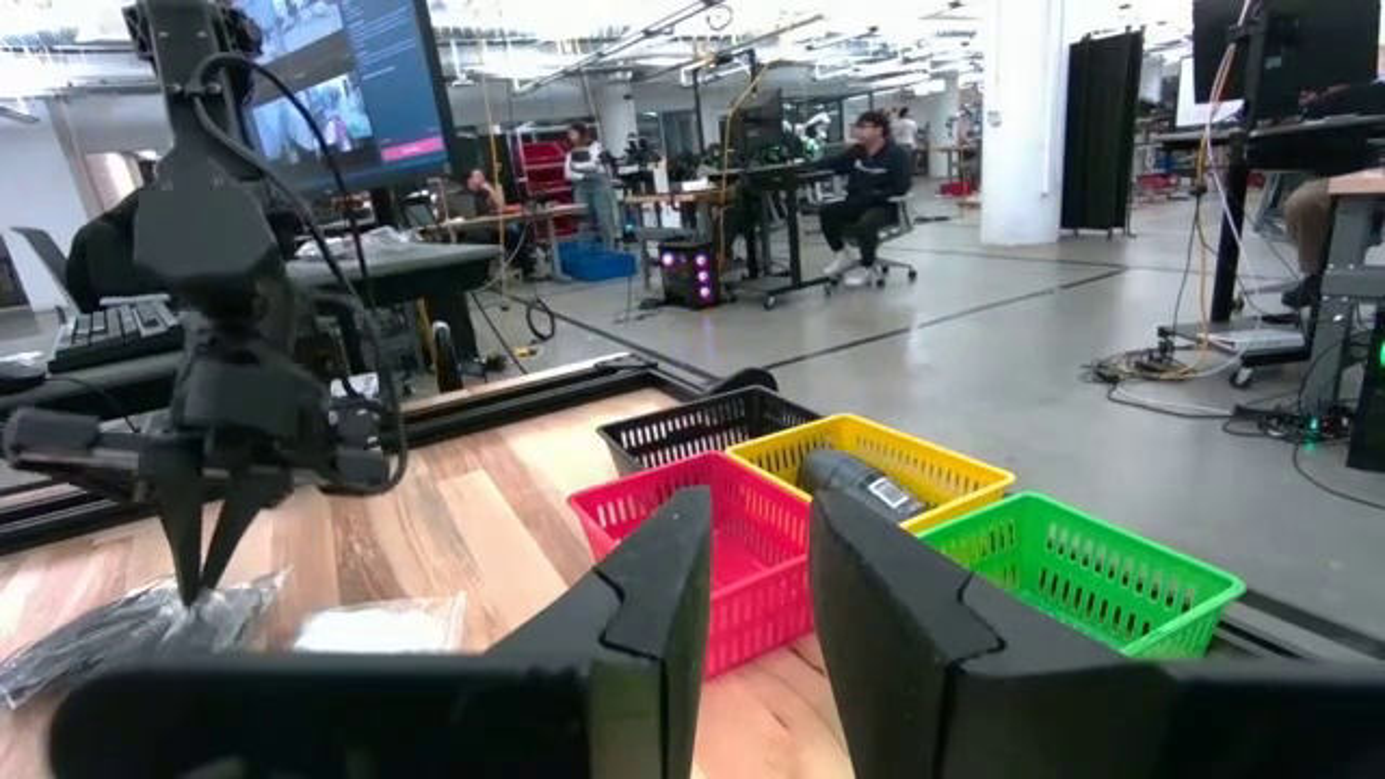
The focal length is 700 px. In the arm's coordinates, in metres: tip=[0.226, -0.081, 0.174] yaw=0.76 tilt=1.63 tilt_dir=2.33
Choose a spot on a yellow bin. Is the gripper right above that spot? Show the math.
Yellow bin: at (951, 468)
Going straight down, the gripper lands: below the picture
Offset right in the picture ≈ 0.136 m
Offset up in the picture ≈ 0.315 m
Picture right, in the arm's axes = (cos(yaw), sin(yaw)) = (cos(0.76), sin(0.76)) = (0.725, 0.689)
Picture up, in the arm's axes = (-sin(yaw), cos(yaw)) = (-0.689, 0.725)
Move = offset right × picture right + offset up × picture up = 0.136 × (0.725, 0.689) + 0.315 × (-0.689, 0.725) = (-0.118, 0.322) m
New position = tip + move = (0.226, -0.081) + (-0.118, 0.322) = (0.108, 0.241) m
Distance to move = √((-0.118)² + 0.322²) = 0.343 m
Lined up (within 0.02 m)? 0.343 ≥ 0.02, so no
